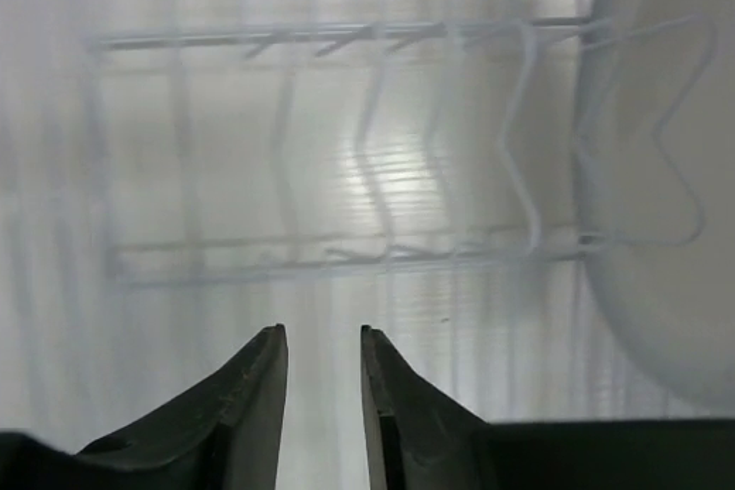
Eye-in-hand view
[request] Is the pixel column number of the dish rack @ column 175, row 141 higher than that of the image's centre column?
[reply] no
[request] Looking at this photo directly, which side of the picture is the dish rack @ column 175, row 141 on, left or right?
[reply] left
